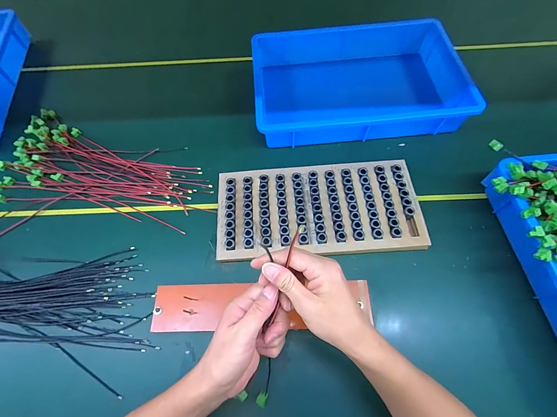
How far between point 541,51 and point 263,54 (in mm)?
672

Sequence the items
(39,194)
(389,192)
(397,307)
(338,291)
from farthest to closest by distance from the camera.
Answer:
(39,194)
(389,192)
(397,307)
(338,291)

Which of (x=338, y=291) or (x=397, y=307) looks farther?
(x=397, y=307)

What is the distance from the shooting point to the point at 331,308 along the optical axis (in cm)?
27.6

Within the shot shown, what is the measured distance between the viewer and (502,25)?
0.738 m

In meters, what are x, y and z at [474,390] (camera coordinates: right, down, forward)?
(0.279, 0.259, 0.390)

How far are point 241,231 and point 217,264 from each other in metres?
0.071

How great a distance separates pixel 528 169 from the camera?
43.8 centimetres

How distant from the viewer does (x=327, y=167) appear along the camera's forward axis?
0.528 metres

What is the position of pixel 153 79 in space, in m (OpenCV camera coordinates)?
(-0.314, -0.324, 0.686)

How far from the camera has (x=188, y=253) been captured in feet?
1.608

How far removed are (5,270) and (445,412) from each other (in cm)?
69.4

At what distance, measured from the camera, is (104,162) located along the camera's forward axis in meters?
0.574

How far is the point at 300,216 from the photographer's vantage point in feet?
1.576

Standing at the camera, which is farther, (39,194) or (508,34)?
(508,34)

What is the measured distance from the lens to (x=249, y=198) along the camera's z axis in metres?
0.499

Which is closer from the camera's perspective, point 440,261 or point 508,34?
point 440,261

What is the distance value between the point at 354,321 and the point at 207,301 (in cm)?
26.3

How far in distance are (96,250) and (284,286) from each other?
0.385 m

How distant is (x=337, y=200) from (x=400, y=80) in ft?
1.258

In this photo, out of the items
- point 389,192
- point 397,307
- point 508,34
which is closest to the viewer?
point 397,307

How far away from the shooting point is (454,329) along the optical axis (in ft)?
1.386

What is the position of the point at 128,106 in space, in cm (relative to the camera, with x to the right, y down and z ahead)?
(-35.8, -24.2, 65.2)
